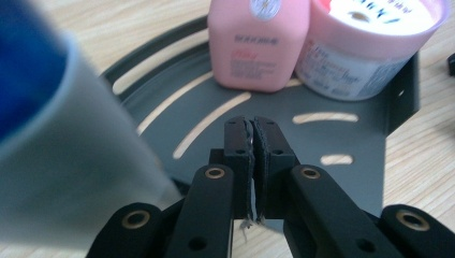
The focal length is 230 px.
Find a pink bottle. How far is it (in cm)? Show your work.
Pixel: (258, 28)
Opposite edges: (209, 46), (302, 46)
Apparent size = 302 − 209 = 93 px
Actual size ≈ 6.6 cm
Distance from the camera = focal length × actual size ÷ apparent size = 230 × 6.6 ÷ 93 = 16.3 cm
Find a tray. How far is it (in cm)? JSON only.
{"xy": [176, 101], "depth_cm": 20.7}
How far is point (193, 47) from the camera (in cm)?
22.7
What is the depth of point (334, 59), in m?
0.17
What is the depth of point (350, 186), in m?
0.17
